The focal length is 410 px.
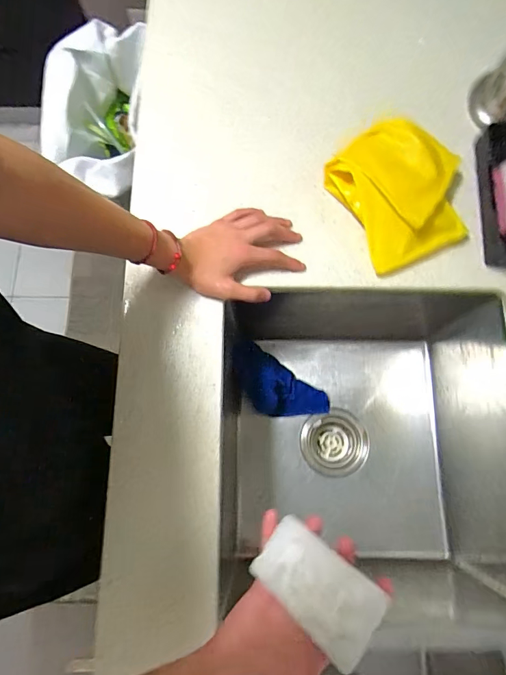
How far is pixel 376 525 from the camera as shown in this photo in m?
0.635

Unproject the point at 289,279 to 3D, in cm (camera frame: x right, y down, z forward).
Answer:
(4.5, -7.2, 51.1)

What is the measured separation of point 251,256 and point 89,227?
0.184 metres

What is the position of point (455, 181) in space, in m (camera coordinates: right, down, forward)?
(0.271, -0.209, 0.548)

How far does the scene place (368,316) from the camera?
62.0 centimetres

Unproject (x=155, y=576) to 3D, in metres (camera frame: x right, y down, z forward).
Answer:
(-0.101, 0.249, 0.423)

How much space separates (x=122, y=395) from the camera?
0.470 metres

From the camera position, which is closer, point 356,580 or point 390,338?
point 356,580

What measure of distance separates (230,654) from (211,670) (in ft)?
0.055

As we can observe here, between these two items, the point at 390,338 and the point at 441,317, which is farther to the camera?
the point at 390,338

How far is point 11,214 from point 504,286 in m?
0.528

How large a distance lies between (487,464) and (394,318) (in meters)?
0.256

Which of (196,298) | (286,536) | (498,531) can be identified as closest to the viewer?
(286,536)

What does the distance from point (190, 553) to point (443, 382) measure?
463 millimetres

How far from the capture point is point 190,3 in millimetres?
919

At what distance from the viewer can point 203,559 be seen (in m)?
0.431

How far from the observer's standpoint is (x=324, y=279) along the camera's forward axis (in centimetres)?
51.1

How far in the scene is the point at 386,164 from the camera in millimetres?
496

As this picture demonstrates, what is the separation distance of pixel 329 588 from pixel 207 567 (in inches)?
6.71

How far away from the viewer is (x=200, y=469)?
1.489ft

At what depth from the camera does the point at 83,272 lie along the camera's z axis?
136.2cm

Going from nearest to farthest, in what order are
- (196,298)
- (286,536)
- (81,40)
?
(286,536) < (196,298) < (81,40)

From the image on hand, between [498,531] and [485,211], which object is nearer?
[485,211]
